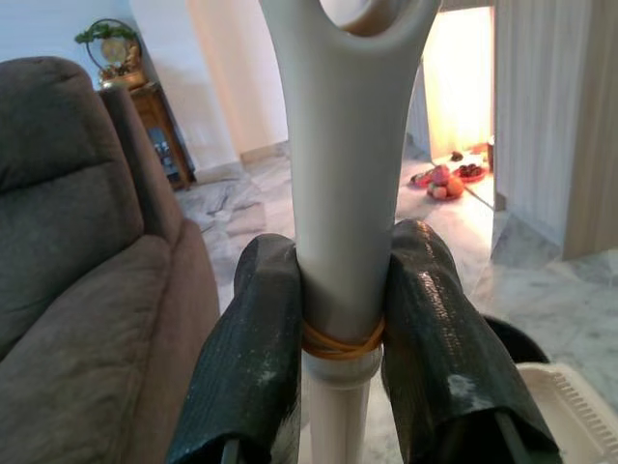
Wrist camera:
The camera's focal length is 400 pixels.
Along the camera's viewing axis, the surface at (558, 164) is 46.5 inches out.
Of the surface at (531, 72) and the broom handle at (340, 194), the camera is closer to the broom handle at (340, 194).
The z-distance from the camera to the surface at (596, 151) is 43.2 inches.
The straight-line distance between the surface at (198, 372) and the broom handle at (340, 194) is 1.5 inches.
Comparing how far the surface at (198, 372) and the surface at (98, 383) are from the camera, the farther is the surface at (98, 383).
Between the surface at (501, 265) and the surface at (353, 80), the lens is nearest to the surface at (353, 80).
The straight-line distance between the surface at (353, 80) and the surface at (98, 383) is 22.5 inches.
